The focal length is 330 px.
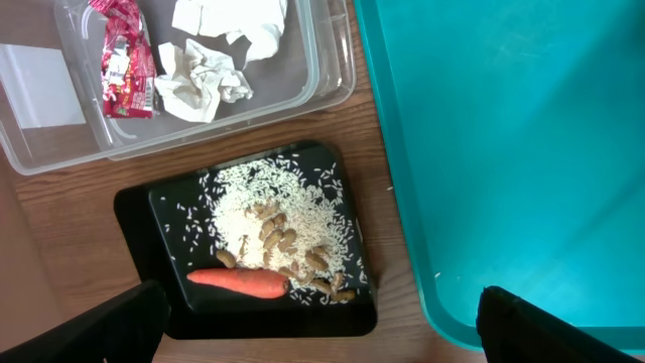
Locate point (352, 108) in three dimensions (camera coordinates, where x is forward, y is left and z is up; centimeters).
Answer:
(29.3, -2.5, 6.6)

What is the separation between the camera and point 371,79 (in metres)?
0.268

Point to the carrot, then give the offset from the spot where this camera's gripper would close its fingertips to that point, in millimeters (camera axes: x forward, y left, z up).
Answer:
(236, 283), offset (263, 95, -77)

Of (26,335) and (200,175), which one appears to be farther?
(26,335)

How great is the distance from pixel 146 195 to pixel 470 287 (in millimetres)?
368

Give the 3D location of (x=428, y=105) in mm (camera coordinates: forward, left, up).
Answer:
(270, -87, 64)

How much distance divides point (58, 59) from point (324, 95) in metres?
0.294

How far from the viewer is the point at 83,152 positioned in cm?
37.1

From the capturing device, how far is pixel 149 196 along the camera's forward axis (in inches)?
15.47

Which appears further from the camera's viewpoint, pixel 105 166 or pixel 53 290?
pixel 53 290

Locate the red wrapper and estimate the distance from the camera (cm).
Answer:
(127, 62), 32.6 cm

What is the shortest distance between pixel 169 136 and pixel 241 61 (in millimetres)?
124

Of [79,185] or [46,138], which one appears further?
[79,185]

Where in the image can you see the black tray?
(175, 315)

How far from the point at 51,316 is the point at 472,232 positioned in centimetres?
64.5

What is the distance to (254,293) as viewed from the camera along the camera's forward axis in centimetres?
35.2

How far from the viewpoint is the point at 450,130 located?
0.269 m

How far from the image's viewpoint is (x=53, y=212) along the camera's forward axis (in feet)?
1.539

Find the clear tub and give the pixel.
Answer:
(333,62)

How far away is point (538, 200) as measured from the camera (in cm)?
26.0

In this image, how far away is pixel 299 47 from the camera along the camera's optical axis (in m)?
0.294
